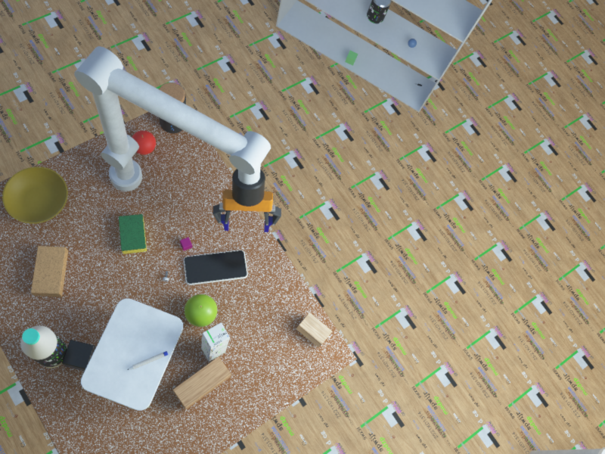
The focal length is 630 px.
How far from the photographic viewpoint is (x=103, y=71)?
1.138 m

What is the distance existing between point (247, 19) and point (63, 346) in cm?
184.6

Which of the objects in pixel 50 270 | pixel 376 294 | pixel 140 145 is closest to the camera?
pixel 50 270

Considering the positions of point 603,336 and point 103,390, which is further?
point 603,336

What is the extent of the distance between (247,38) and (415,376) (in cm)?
157.9

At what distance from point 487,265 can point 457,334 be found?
0.322 metres

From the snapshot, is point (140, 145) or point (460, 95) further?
point (460, 95)

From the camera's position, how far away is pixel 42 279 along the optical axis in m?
1.447

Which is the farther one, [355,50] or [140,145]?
[355,50]

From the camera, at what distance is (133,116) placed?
2.527 meters

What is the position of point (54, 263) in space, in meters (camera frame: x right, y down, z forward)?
(-0.577, 0.085, 1.463)

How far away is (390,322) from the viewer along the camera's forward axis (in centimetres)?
240.4

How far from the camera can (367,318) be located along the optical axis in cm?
239.5

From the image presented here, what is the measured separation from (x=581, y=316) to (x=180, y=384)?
1.805m

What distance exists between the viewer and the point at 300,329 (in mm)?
1510

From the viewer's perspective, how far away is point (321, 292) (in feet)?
7.876

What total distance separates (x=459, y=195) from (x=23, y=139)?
175.5 cm

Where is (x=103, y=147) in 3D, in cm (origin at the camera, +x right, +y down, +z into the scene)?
(-50.9, -20.5, 161.6)

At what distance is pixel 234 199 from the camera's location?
135.8cm

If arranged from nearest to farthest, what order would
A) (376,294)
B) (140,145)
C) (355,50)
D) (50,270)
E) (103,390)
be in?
(103,390) → (50,270) → (140,145) → (376,294) → (355,50)

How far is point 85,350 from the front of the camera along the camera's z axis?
1386mm

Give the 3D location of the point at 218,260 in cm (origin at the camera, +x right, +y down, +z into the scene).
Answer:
(-20.6, 8.3, 155.3)

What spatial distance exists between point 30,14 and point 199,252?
1.657 metres
